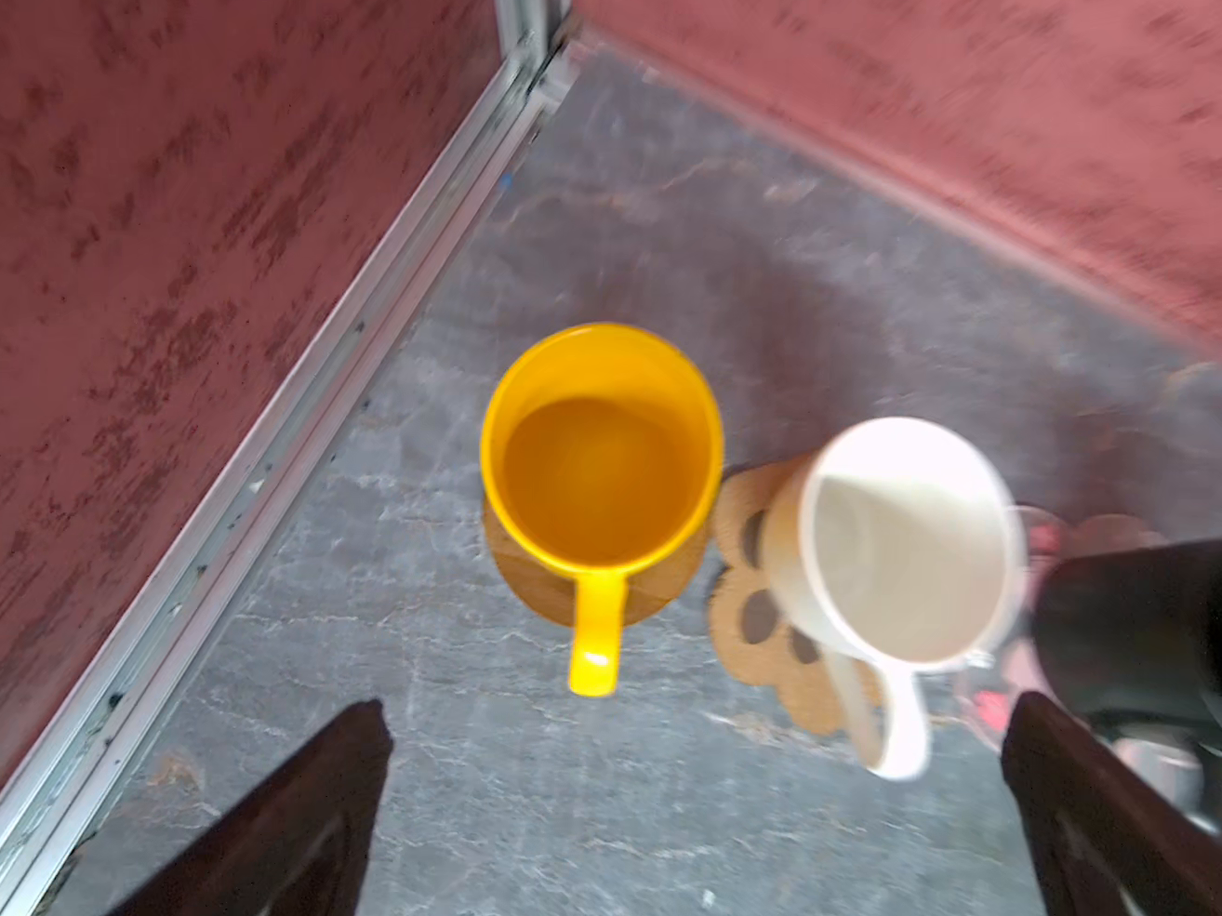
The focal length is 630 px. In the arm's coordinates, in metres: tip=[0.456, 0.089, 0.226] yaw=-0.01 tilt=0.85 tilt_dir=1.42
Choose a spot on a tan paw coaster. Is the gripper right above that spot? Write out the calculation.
Tan paw coaster: at (761, 622)
Spot straight below the gripper: (614, 669)
Error right in the picture ≈ 0.070 m
Error up in the picture ≈ 0.019 m
Picture right, in the arm's axes = (cos(yaw), sin(yaw)) = (cos(-0.01), sin(-0.01)) = (1.000, -0.010)
Picture up, in the arm's axes = (-sin(yaw), cos(yaw)) = (0.010, 1.000)
Move = error right * picture right + error up * picture up = 0.070 * (1.000, -0.010) + 0.019 * (0.010, 1.000) = (0.070, 0.018) m
Target = tip + move = (0.456, 0.089) + (0.070, 0.018) = (0.526, 0.107) m
Length of the move = sqrt(0.070^2 + 0.018^2) = 0.072 m
Lined up (within 0.02 m)? 0.072 >= 0.02, so no
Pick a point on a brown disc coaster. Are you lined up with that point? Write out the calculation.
Brown disc coaster: at (527, 586)
Spot straight below the gripper: (614, 669)
Error right in the picture ≈ -0.041 m
Error up in the picture ≈ 0.034 m
Picture right, in the arm's axes = (cos(yaw), sin(yaw)) = (cos(-0.01), sin(-0.01)) = (1.000, -0.010)
Picture up, in the arm's axes = (-sin(yaw), cos(yaw)) = (0.010, 1.000)
Move = error right * picture right + error up * picture up = -0.041 * (1.000, -0.010) + 0.034 * (0.010, 1.000) = (-0.041, 0.034) m
Target = tip + move = (0.456, 0.089) + (-0.041, 0.034) = (0.415, 0.123) m
Length of the move = sqrt((-0.041)^2 + 0.034^2) = 0.053 m
Lined up (within 0.02 m)? 0.053 >= 0.02, so no
